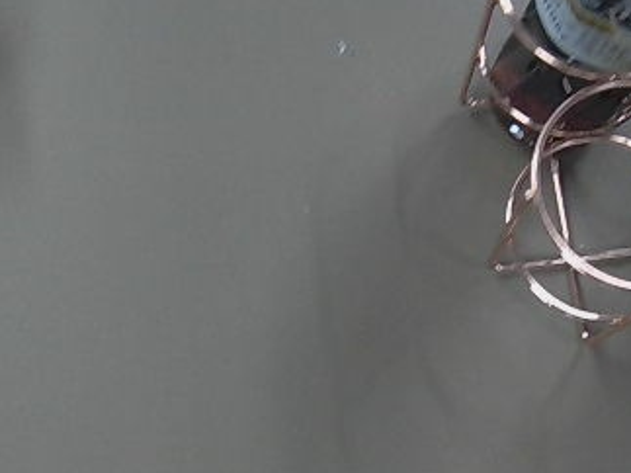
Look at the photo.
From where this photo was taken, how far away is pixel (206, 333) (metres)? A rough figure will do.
0.44 metres or so.
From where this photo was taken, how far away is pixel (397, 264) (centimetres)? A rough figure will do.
About 45 centimetres.
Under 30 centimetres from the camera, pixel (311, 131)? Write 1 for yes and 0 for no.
0
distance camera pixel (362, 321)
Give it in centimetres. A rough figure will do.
About 44 centimetres.
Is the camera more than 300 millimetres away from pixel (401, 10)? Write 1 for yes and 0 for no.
1
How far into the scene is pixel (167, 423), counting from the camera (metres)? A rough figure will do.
I'd estimate 0.43 metres.
